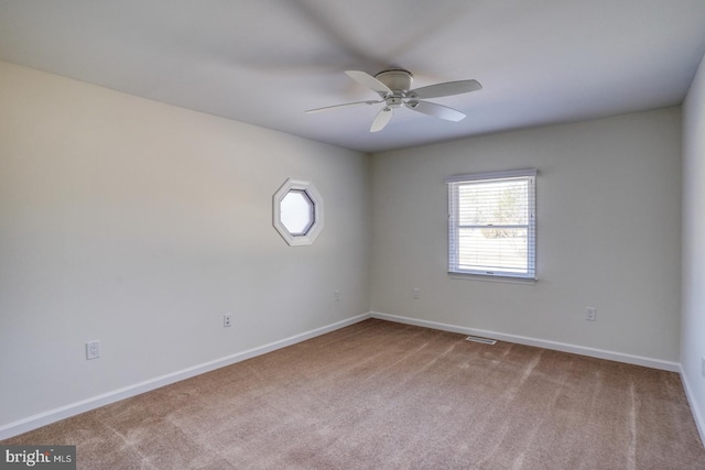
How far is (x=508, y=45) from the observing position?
2119mm

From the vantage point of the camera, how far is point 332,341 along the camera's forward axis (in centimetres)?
420

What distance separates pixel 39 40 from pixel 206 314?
227 centimetres

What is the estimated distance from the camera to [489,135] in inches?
165

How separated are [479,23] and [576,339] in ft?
10.7

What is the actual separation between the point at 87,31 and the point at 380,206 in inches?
148

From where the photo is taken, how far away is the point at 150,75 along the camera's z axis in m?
2.50

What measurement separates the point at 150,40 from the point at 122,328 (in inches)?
80.9

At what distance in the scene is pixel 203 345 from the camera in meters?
3.34

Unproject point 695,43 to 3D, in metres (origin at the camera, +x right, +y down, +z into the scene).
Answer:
(1.93, -1.08, 2.08)

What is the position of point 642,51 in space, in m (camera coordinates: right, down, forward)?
(1.71, -1.09, 2.18)

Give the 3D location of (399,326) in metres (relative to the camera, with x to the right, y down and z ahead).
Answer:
(0.61, 1.19, 4.82)

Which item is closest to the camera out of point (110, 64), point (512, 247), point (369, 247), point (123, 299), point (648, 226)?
point (110, 64)

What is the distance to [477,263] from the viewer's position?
4.38m

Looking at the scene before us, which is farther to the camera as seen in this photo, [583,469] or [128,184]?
[128,184]

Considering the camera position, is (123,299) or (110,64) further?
(123,299)

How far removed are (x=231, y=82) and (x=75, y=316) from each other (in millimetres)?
1980

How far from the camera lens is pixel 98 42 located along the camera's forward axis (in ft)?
6.76

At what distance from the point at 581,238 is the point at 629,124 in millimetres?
1122

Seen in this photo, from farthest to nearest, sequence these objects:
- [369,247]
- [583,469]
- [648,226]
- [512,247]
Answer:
[369,247] → [512,247] → [648,226] → [583,469]

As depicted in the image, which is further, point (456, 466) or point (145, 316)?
point (145, 316)

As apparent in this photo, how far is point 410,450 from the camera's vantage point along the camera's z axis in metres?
2.15

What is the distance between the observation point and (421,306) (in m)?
4.81
